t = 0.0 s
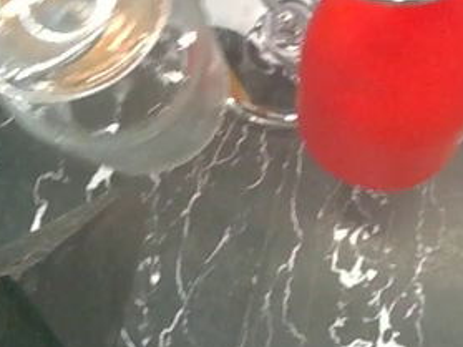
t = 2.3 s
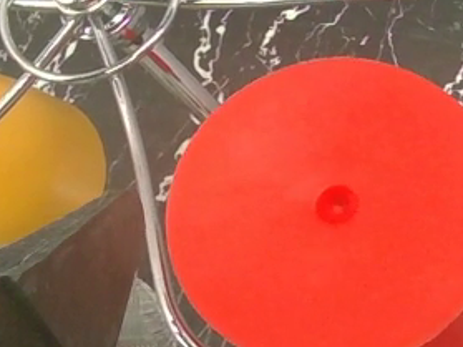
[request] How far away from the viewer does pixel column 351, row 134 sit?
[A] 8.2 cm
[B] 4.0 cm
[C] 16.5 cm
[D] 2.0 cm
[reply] C
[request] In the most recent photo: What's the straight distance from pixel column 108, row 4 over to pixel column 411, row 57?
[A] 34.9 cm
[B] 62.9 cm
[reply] A
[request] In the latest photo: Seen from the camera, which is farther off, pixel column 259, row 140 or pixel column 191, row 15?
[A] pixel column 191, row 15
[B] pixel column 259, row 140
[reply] A
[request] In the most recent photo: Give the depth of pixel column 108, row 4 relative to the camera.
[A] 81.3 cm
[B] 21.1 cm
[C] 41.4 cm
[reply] B
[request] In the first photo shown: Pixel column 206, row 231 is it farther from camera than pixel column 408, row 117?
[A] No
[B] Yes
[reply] B
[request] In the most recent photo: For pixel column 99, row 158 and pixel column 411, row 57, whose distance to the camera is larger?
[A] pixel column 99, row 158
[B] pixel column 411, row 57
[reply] B
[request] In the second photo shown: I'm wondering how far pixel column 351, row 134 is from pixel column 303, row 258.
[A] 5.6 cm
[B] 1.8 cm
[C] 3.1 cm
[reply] C
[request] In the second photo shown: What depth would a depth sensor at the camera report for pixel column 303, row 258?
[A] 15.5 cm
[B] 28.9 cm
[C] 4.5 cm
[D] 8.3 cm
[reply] A
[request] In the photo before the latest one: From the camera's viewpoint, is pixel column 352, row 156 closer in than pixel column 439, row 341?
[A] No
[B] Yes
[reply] B
